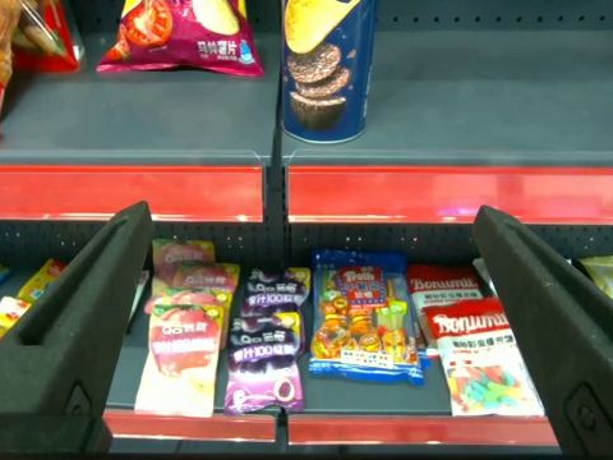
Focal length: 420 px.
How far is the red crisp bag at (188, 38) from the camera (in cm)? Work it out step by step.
Real size ≈ 13.3 cm
Edges: (116, 38), (252, 38)
Size in pixels = 252 - 116 = 136 px
Distance from the camera = focal length * real size / size in pixels = 420 * 13.3 / 136 = 41.1 cm
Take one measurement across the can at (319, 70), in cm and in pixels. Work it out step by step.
Real size ≈ 6.1 cm
Edges: (282, 69), (369, 72)
Size in pixels = sqrt((369 - 282)^2 + (72 - 69)^2) = 87 px
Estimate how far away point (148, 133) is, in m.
0.333
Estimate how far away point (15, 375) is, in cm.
7.1
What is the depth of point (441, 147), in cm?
31.2
